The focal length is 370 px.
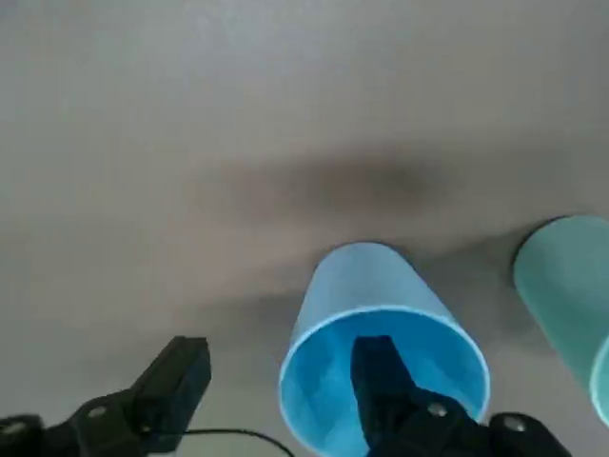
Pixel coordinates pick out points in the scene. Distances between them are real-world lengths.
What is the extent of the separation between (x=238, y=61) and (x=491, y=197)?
14.3 centimetres

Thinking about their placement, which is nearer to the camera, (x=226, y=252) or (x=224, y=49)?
(x=224, y=49)

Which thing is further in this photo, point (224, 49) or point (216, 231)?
point (216, 231)

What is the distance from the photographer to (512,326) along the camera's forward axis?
0.708ft

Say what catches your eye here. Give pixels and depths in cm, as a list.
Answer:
- blue cup (366,285): 14.1 cm
- green cup (569,285): 15.1 cm

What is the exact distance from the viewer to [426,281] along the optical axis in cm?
20.7

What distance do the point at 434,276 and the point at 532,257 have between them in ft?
0.161

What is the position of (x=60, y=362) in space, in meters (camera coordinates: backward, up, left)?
(-0.237, -0.085, 0.161)

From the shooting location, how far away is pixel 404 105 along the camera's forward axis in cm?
17.5

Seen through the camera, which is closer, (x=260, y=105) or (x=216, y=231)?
(x=260, y=105)

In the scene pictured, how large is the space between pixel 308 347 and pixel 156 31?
16.3 cm

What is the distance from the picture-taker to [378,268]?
0.520 ft

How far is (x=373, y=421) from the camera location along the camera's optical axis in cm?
10.1

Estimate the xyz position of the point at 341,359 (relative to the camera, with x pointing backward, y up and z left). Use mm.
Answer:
(-190, -66, -17)

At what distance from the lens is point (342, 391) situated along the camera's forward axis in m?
0.171

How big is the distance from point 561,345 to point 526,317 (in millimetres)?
66

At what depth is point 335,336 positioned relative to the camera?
20.2 cm

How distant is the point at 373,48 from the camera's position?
16.7 cm
